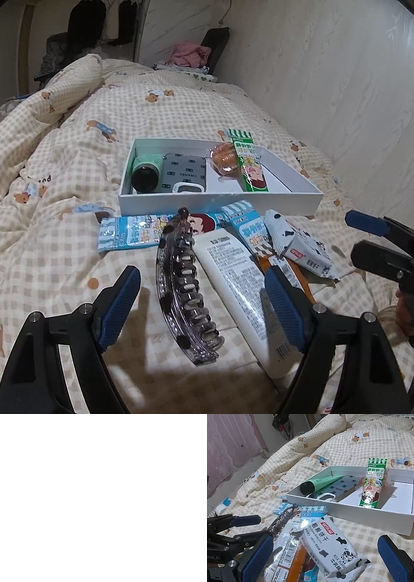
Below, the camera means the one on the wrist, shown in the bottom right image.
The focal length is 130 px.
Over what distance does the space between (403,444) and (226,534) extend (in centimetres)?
65.3

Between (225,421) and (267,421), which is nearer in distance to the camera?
(225,421)

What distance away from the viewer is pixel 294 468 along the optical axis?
577 millimetres

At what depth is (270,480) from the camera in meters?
0.560

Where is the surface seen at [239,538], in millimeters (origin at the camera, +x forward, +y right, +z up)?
(138, -87, -48)

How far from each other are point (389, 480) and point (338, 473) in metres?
0.162

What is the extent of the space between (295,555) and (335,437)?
546 millimetres

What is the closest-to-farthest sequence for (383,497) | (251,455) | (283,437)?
(383,497) < (251,455) < (283,437)

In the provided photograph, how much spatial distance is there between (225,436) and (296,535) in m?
1.684

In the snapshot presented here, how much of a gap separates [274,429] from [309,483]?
1.929m

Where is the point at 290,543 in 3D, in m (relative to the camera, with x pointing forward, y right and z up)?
(0.170, -0.028, -0.061)

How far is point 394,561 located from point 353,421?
1194mm

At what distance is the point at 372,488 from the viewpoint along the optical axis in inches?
8.94

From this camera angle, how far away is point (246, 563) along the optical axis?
0.071m

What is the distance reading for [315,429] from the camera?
27.63 inches

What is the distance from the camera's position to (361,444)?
1.468 feet

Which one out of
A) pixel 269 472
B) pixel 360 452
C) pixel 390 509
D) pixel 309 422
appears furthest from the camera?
pixel 309 422

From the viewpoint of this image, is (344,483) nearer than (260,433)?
Yes

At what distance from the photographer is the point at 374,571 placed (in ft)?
0.409

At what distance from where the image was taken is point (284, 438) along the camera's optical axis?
201.3 centimetres

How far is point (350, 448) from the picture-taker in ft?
1.569

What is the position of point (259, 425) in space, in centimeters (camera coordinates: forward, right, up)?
(159.5, -76.6, 102.9)

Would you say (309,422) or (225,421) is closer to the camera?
(225,421)
